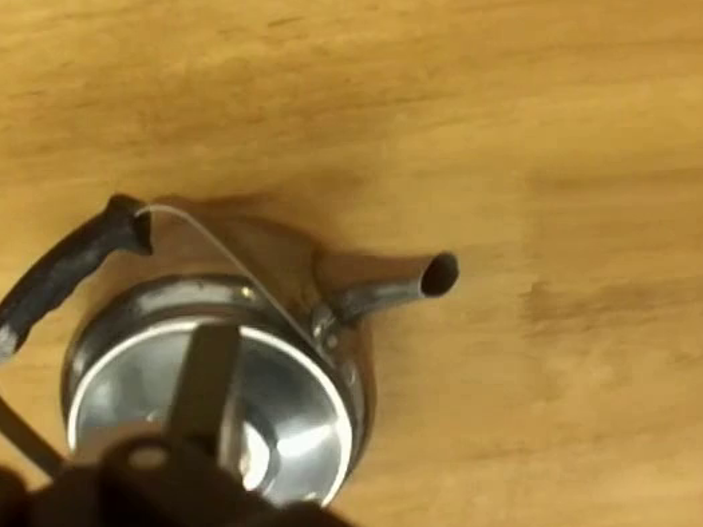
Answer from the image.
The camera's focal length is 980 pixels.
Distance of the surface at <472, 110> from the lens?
362 mm

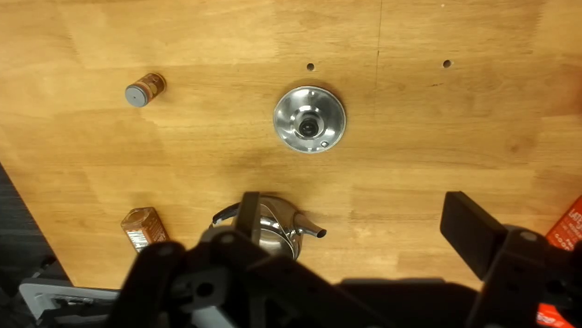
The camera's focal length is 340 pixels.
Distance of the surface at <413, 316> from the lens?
83 mm

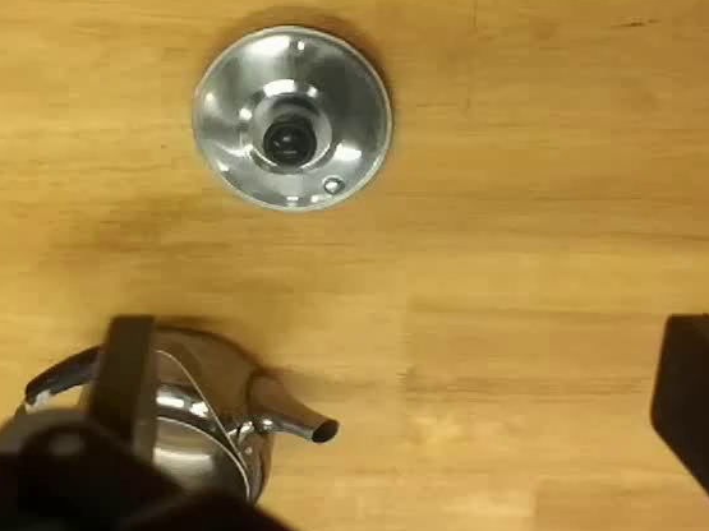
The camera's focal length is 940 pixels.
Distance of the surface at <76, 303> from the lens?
519 mm

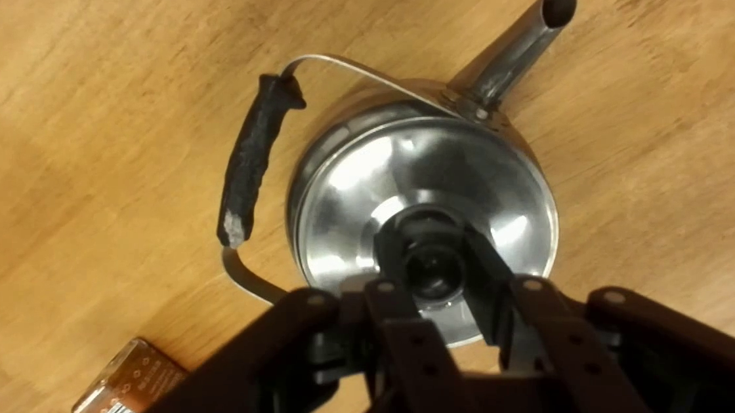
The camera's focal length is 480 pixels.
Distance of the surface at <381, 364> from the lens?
98 mm

